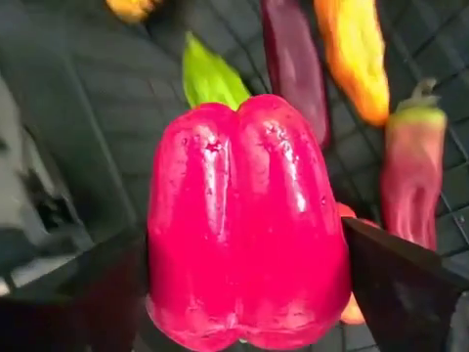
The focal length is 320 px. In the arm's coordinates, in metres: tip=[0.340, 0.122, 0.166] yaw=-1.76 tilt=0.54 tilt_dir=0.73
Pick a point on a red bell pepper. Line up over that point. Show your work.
Red bell pepper: at (245, 215)
Where the gripper would land: (251, 231)
Offset right in the image ≈ 0.004 m
Offset up in the image ≈ 0.009 m
Image right, in the arm's axes = (cos(yaw), sin(yaw)) = (cos(-1.76), sin(-1.76)) = (-0.188, -0.982)
Image up, in the arm's axes = (-sin(yaw), cos(yaw)) = (0.982, -0.188)
Move = offset right × image right + offset up × image up = 0.004 × (-0.188, -0.982) + 0.009 × (0.982, -0.188) = (0.008, -0.006) m
Target = tip + move = (0.340, 0.122) + (0.008, -0.006) = (0.348, 0.116) m
Distance to move = √(0.008² + (-0.006)²) = 0.010 m
Lined up before the move (within 0.02 m)? 0.010 < 0.02, so yes
